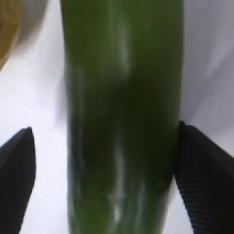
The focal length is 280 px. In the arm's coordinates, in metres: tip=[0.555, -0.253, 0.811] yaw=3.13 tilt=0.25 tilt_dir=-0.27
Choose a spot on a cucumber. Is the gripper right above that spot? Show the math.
Cucumber: at (121, 71)
Spot straight below the gripper: (105, 143)
Offset right in the image ~ 0.010 m
Offset up in the image ~ 0.039 m
Image right, in the arm's axes = (cos(yaw), sin(yaw)) = (cos(3.13), sin(3.13)) = (-1.000, 0.012)
Image up, in the arm's axes = (-sin(yaw), cos(yaw)) = (-0.012, -1.000)
Move = offset right * image right + offset up * image up = 0.010 * (-1.000, 0.012) + 0.039 * (-0.012, -1.000) = (-0.010, -0.039) m
Goal = tip + move = (0.555, -0.253) + (-0.010, -0.039) = (0.545, -0.292) m
Distance to move = sqrt((-0.010)**2 + (-0.039)**2) = 0.040 m
Lined up (within 0.02 m)? 0.040 >= 0.02, so no
